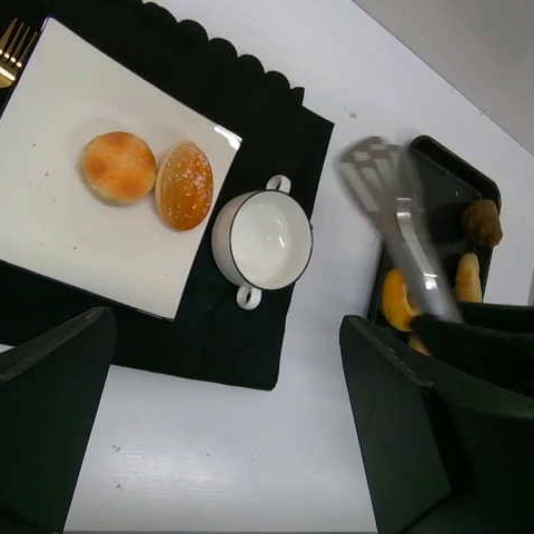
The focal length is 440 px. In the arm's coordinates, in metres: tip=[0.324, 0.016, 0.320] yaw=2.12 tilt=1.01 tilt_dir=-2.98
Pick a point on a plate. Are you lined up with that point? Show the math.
Plate: pixel (28, 211)
Spot straight below the gripper: (73, 292)
Offset right in the image: about -0.039 m
Offset up in the image: about 0.071 m
Image right, in the arm's axes = (cos(yaw), sin(yaw)) = (cos(2.12), sin(2.12)) = (-0.522, 0.853)
Image up, in the arm's axes = (-sin(yaw), cos(yaw)) = (-0.853, -0.522)
Move = offset right * image right + offset up * image up = -0.039 * (-0.522, 0.853) + 0.071 * (-0.853, -0.522) = (-0.040, -0.070) m
Goal = tip + move = (0.324, 0.016) + (-0.040, -0.070) = (0.284, -0.054) m
Distance to move = sqrt((-0.040)^2 + (-0.070)^2) = 0.081 m
Lined up (within 0.02 m)? 0.081 >= 0.02, so no
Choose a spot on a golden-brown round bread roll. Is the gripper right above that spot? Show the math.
Golden-brown round bread roll: pixel (117, 164)
Spot straight below the gripper: (73, 292)
Offset right in the image: about 0.029 m
Offset up in the image: about 0.115 m
Image right, in the arm's axes = (cos(yaw), sin(yaw)) = (cos(2.12), sin(2.12)) = (-0.522, 0.853)
Image up, in the arm's axes = (-sin(yaw), cos(yaw)) = (-0.853, -0.522)
Move = offset right * image right + offset up * image up = 0.029 * (-0.522, 0.853) + 0.115 * (-0.853, -0.522) = (-0.113, -0.035) m
Goal = tip + move = (0.324, 0.016) + (-0.113, -0.035) = (0.211, -0.019) m
Distance to move = sqrt((-0.113)^2 + (-0.035)^2) = 0.118 m
Lined up (within 0.02 m)? 0.118 >= 0.02, so no
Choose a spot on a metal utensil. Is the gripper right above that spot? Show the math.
Metal utensil: pixel (9, 56)
Spot straight below the gripper: (73, 292)
Offset right in the image: about -0.057 m
Offset up in the image: about 0.205 m
Image right, in the arm's axes = (cos(yaw), sin(yaw)) = (cos(2.12), sin(2.12)) = (-0.522, 0.853)
Image up, in the arm's axes = (-sin(yaw), cos(yaw)) = (-0.853, -0.522)
Move = offset right * image right + offset up * image up = -0.057 * (-0.522, 0.853) + 0.205 * (-0.853, -0.522) = (-0.145, -0.156) m
Goal = tip + move = (0.324, 0.016) + (-0.145, -0.156) = (0.179, -0.140) m
Distance to move = sqrt((-0.145)^2 + (-0.156)^2) = 0.213 m
Lined up (within 0.02 m)? 0.213 >= 0.02, so no
